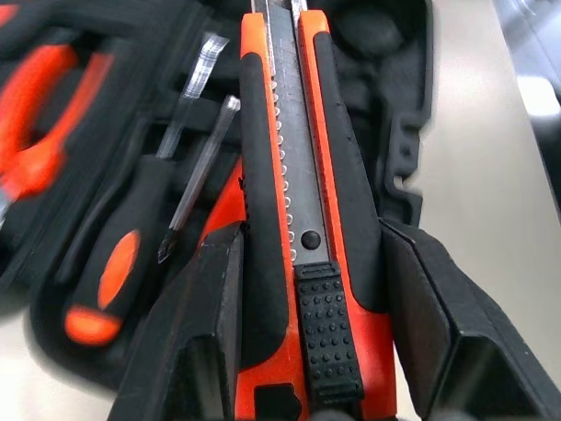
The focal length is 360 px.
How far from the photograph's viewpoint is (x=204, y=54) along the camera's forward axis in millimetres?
194

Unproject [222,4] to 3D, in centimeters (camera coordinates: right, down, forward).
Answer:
(-3.5, -12.2, 21.4)

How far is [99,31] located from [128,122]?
72mm

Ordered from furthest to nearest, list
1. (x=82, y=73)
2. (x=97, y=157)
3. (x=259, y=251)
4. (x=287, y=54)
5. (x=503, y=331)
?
(x=82, y=73) > (x=97, y=157) > (x=287, y=54) > (x=259, y=251) > (x=503, y=331)

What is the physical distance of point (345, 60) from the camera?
19.1 centimetres

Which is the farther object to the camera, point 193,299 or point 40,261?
point 40,261

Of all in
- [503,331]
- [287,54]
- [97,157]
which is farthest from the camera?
[97,157]

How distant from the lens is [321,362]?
0.259 feet

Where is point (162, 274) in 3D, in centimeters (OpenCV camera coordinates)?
(-4.9, 2.7, 15.0)

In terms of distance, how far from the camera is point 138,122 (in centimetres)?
16.9

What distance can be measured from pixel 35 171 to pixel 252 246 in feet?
0.395

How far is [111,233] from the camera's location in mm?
145

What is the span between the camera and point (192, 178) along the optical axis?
0.162 metres

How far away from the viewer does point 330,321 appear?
83mm

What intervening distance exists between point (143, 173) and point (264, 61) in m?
0.074

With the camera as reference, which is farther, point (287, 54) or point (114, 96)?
point (114, 96)

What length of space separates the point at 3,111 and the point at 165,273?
4.21 inches

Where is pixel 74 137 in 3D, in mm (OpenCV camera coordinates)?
(-93, -33, 163)

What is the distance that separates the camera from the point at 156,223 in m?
0.150

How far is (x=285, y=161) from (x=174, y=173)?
0.072 meters

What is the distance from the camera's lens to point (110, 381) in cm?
12.1

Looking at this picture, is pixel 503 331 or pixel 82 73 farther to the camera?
pixel 82 73

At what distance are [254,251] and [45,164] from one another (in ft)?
0.397
